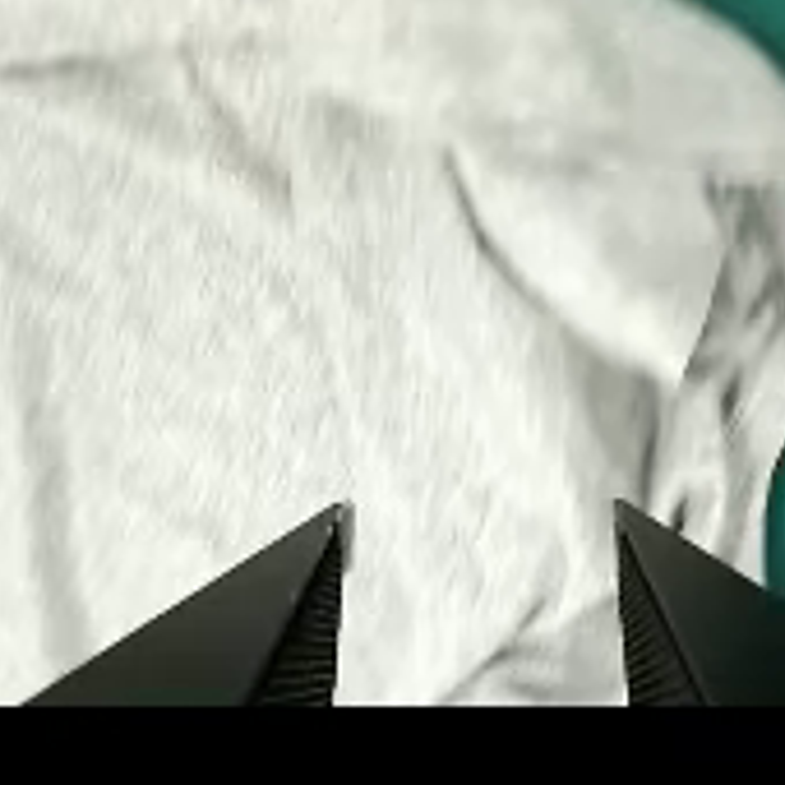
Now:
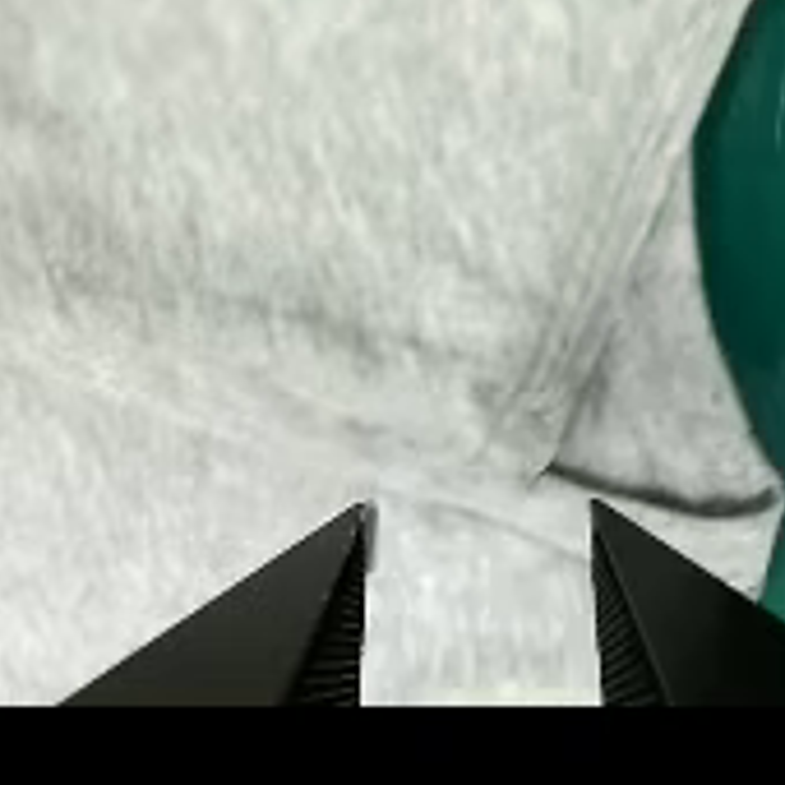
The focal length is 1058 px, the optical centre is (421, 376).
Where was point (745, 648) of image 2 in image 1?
on the gripper
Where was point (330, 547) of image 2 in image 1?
on the gripper
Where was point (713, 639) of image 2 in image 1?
on the gripper
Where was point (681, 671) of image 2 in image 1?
on the gripper
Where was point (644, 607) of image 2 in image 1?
on the gripper
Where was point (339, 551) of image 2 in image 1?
on the gripper
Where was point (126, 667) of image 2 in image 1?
on the gripper
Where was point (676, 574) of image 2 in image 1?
on the gripper
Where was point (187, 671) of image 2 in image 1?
on the gripper
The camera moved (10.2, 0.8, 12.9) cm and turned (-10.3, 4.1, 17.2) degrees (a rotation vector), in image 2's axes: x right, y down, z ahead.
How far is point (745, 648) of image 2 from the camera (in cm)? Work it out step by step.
Same point in image 1: it moves with the camera, so can't triangulate
Estimated depth ≈ 11.8 cm
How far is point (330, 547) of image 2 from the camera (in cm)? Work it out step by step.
Same point in image 1: it moves with the camera, so can't triangulate
Estimated depth ≈ 14.8 cm
